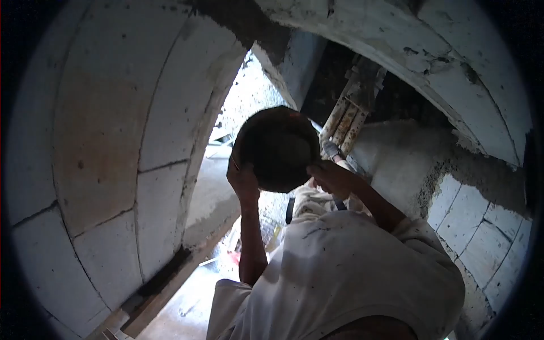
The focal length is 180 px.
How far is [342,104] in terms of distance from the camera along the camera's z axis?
4.108ft

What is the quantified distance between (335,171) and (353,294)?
0.305 m

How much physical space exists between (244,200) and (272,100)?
285.7 cm

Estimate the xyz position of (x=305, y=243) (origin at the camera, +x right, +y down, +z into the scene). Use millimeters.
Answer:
(71, 146, 342)

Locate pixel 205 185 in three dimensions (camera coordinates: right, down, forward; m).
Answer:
(-0.551, 0.101, 1.379)

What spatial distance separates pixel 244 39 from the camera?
40.9cm

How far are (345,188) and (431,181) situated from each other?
2.242ft

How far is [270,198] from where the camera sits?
10.177ft

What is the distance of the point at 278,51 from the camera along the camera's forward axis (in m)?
0.628

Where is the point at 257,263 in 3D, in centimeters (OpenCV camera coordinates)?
(-3.4, 21.0, 36.8)

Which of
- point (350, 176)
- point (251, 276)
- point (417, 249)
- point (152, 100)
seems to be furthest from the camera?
point (350, 176)

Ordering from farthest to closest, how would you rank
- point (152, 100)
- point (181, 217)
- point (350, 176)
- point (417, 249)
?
point (181, 217) → point (350, 176) → point (152, 100) → point (417, 249)

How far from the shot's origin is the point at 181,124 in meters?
0.377

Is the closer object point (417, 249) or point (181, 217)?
point (417, 249)

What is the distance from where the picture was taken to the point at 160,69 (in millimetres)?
227

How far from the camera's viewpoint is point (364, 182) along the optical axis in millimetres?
373

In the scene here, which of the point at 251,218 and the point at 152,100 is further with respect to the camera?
the point at 251,218

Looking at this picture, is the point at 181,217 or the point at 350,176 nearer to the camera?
the point at 350,176

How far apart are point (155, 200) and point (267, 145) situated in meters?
0.347

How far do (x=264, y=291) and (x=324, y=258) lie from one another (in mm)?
118

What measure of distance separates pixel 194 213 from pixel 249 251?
78.1 centimetres

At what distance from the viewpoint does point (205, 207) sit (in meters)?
1.113

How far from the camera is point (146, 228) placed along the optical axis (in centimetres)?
38.9
